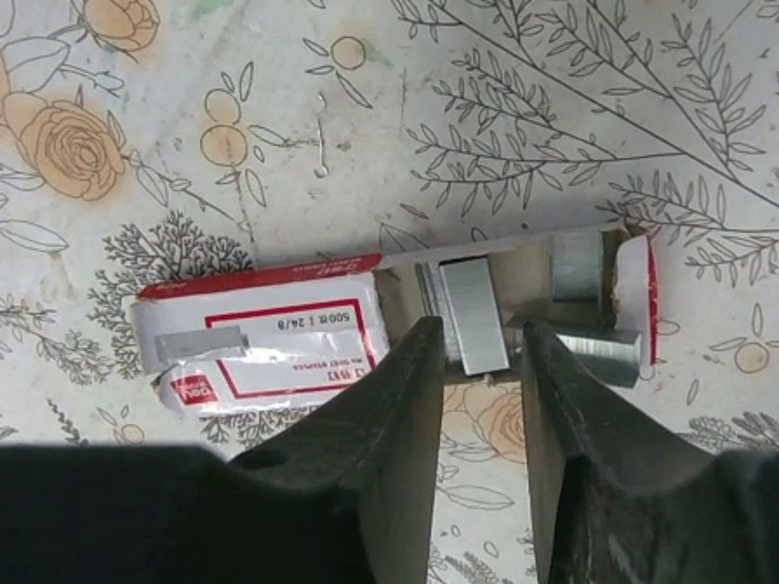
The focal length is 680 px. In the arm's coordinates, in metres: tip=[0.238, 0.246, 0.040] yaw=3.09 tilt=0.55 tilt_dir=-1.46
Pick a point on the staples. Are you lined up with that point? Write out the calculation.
Staples: pixel (475, 315)
Spot straight below the gripper: (493, 286)
Gap right in the picture ≈ -0.006 m
Gap up in the picture ≈ -0.008 m
Picture right, in the arm's axes = (cos(yaw), sin(yaw)) = (cos(3.09), sin(3.09)) = (-0.999, 0.052)
Picture up, in the arm's axes = (-sin(yaw), cos(yaw)) = (-0.052, -0.999)
Move = gap right × picture right + gap up × picture up = -0.006 × (-0.999, 0.052) + (-0.008) × (-0.052, -0.999) = (0.006, 0.008) m
Target = tip + move = (0.238, 0.246) + (0.006, 0.008) = (0.244, 0.254) m
Distance to move = √(0.006² + 0.008²) = 0.010 m
Lined up (within 0.02 m)? 0.010 < 0.02, so yes
